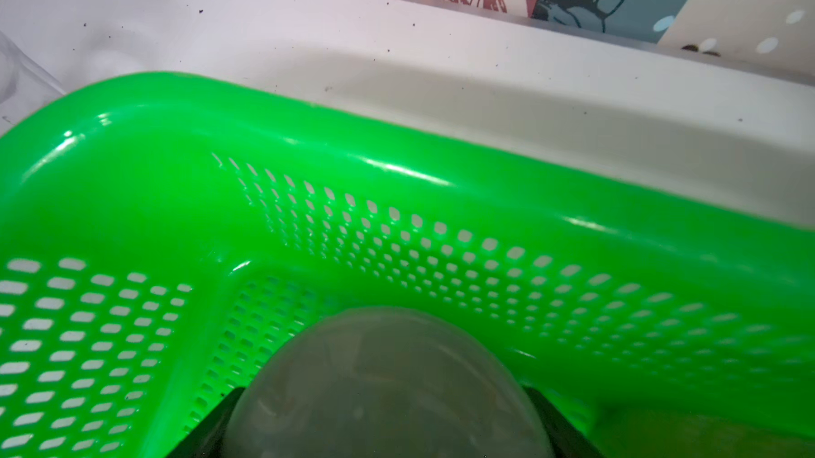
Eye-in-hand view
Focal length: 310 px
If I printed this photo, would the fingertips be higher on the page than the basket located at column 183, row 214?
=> no
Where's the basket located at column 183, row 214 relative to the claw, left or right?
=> left
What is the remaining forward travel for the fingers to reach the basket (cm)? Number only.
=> 5.5
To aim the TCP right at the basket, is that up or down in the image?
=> up
